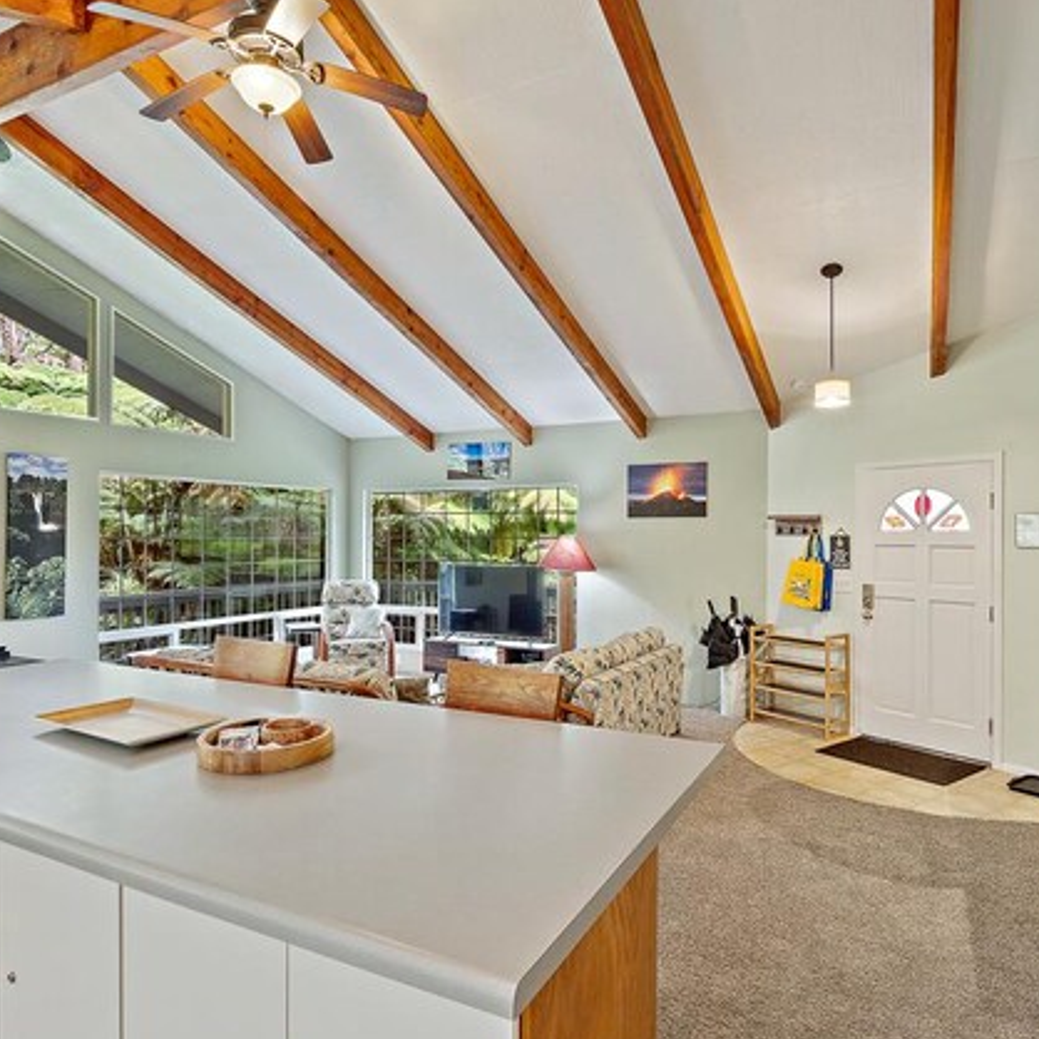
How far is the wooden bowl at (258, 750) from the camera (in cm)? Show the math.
Edge pixels: (196, 752), (335, 739)
Actual size ≈ 30.9 cm
Size in pixels = sqrt((335 - 196)^2 + (752 - 739)^2) = 140 px
Focal length ≈ 750 px
Depth = focal length * actual size / size in pixels = 750 * 30.9 / 140 = 165.5 cm
